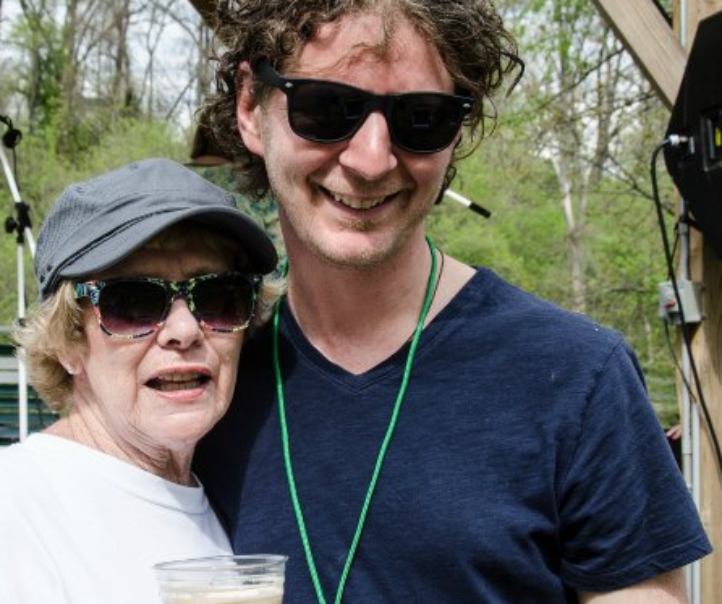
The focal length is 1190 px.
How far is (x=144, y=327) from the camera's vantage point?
168cm

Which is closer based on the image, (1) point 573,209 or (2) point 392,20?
(2) point 392,20

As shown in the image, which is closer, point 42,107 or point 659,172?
point 659,172

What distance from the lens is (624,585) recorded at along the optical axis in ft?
5.13

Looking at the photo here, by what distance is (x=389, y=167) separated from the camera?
170 cm

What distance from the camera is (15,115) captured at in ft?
72.4

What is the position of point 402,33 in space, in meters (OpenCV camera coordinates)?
(0.06, -0.38, 1.72)

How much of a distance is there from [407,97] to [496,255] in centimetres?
1782

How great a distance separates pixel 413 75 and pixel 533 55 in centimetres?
1361

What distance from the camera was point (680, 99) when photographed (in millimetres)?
4554

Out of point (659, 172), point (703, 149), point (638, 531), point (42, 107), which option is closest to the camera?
point (638, 531)

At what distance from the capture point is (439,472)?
1.62 m

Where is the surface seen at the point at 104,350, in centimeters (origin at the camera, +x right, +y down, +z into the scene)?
(-37, 7, 170)

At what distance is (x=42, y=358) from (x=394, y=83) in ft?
2.21

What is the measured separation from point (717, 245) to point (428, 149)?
9.54 ft

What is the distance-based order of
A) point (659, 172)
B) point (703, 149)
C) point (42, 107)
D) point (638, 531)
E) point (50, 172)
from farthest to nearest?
point (42, 107) → point (50, 172) → point (659, 172) → point (703, 149) → point (638, 531)

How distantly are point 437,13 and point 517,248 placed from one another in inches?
779

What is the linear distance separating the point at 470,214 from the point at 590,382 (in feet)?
58.3

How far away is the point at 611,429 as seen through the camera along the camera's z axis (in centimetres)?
159

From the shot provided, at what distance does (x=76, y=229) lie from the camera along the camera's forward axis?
5.58 ft

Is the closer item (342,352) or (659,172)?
(342,352)

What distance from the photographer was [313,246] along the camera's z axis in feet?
5.74

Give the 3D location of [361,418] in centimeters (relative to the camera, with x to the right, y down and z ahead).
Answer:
(0, 17, 170)
